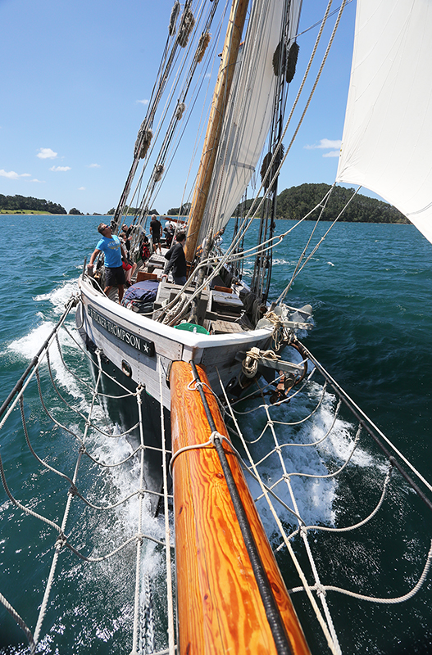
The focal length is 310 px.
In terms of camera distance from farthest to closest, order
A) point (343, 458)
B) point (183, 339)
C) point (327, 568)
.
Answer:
point (343, 458) > point (327, 568) > point (183, 339)

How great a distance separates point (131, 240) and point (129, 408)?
804 cm

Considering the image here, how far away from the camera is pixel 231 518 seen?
1.47 m

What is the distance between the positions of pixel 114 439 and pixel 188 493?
492 centimetres

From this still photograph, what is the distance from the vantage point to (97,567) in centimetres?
386

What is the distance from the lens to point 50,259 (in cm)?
2388

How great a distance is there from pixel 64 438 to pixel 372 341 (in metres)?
9.00

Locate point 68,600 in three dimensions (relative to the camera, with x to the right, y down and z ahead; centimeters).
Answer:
(-171, 317, 355)

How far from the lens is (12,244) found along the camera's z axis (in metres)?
33.8

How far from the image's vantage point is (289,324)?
4742mm

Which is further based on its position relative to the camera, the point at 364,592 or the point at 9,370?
the point at 9,370

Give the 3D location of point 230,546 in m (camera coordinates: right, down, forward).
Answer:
(0.06, 0.94, 1.31)

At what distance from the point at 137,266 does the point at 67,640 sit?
29.7ft

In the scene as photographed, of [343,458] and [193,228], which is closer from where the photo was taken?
[343,458]

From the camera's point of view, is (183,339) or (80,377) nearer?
(183,339)

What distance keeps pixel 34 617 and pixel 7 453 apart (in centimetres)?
288

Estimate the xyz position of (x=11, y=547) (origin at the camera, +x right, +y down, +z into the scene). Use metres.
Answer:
(-2.70, 2.90, 4.04)

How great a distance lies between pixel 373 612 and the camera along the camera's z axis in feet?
11.4

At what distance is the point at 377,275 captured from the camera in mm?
19266

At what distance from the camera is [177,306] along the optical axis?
420 cm

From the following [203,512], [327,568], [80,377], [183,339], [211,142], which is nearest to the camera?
[203,512]

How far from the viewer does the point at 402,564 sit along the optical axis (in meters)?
3.85

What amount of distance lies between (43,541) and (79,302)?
14.3 ft
